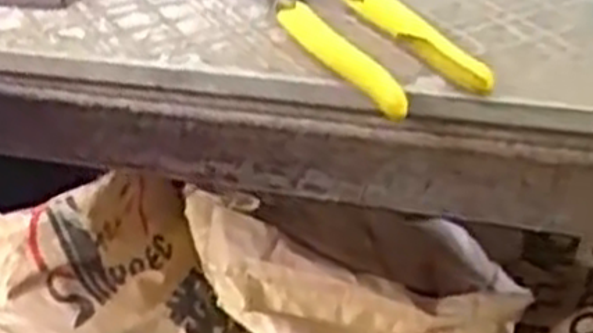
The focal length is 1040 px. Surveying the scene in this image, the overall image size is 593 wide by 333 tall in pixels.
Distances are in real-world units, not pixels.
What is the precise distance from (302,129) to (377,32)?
0.051 meters

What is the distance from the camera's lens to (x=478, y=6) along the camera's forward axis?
460 millimetres

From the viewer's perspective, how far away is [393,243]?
0.771 metres

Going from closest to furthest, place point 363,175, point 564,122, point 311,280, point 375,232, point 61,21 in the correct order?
point 564,122, point 363,175, point 61,21, point 311,280, point 375,232

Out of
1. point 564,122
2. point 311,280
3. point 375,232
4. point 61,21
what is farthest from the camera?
point 375,232

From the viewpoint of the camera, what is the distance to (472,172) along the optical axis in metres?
0.405

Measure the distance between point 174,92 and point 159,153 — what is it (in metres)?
0.035

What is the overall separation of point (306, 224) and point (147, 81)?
14.77 inches

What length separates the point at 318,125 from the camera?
420 mm

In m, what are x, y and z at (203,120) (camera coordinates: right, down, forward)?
(-0.039, -0.019, 0.433)

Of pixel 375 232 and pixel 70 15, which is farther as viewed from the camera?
pixel 375 232

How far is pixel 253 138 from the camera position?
429mm

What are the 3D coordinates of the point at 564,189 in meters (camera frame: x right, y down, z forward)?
(0.102, 0.009, 0.391)

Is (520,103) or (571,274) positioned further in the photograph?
(571,274)

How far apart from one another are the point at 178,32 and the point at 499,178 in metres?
0.151

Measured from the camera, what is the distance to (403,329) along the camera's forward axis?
2.263ft

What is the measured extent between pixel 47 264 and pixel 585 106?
0.467 m

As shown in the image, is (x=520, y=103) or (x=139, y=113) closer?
(x=520, y=103)

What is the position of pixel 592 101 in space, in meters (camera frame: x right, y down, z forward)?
(0.103, -0.023, 0.360)

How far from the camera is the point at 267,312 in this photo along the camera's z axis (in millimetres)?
677

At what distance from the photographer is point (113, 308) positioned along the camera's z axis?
75.1 centimetres

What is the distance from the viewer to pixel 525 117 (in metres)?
0.378

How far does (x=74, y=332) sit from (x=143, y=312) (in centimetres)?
5.5
